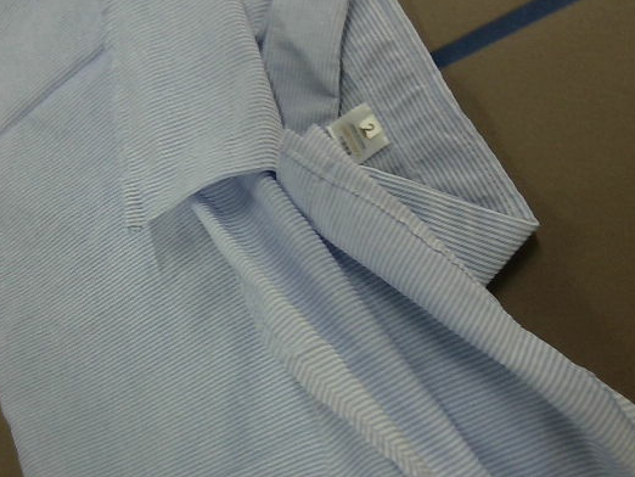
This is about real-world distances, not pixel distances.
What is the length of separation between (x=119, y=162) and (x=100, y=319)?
0.100 meters

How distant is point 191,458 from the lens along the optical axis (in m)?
0.310

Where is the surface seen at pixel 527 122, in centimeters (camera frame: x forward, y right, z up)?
(25.7, 9.4, 5.2)

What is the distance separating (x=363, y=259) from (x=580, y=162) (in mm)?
102

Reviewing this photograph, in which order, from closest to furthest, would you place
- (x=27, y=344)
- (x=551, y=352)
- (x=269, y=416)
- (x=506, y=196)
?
(x=551, y=352) < (x=506, y=196) < (x=269, y=416) < (x=27, y=344)

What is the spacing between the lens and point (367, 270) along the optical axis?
10.69 inches

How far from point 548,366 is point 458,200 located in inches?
3.15

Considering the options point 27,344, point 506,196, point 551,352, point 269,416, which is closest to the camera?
point 551,352

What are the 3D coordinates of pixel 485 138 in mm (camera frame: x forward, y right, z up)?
(264, 78, 46)

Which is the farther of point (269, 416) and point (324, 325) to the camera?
point (269, 416)

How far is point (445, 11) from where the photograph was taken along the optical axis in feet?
0.898

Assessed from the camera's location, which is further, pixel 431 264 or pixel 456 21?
pixel 456 21

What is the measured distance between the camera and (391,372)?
0.839 ft

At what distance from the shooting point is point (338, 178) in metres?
0.267

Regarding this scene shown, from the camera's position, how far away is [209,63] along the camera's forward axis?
326 millimetres

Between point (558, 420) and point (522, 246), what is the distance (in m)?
0.076

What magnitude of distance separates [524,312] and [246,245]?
139 millimetres

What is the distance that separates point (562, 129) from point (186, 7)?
0.732 feet

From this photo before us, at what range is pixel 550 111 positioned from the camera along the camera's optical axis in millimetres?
254

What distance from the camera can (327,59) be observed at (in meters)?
0.296

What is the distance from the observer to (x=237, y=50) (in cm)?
31.9

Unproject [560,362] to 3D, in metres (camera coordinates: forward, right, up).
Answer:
(0.228, 0.097, -0.050)

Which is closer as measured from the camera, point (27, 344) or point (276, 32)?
point (276, 32)
